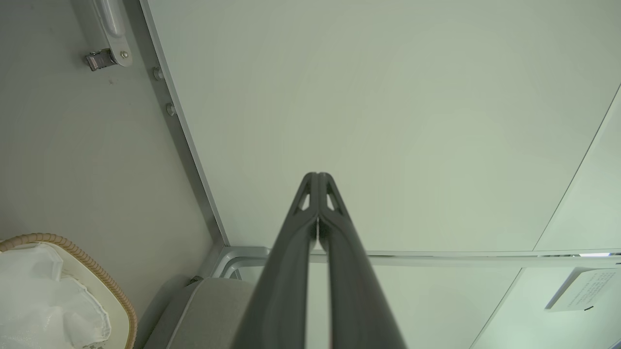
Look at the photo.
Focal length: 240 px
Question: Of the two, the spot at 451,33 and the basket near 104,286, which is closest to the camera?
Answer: the basket near 104,286

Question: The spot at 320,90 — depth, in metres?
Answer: about 0.564 metres

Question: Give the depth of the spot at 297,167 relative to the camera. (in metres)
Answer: about 0.689 metres

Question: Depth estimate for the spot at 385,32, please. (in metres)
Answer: about 0.482 metres

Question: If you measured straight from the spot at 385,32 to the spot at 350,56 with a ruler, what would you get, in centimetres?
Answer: about 8.3 centimetres

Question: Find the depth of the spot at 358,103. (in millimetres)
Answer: about 571 millimetres

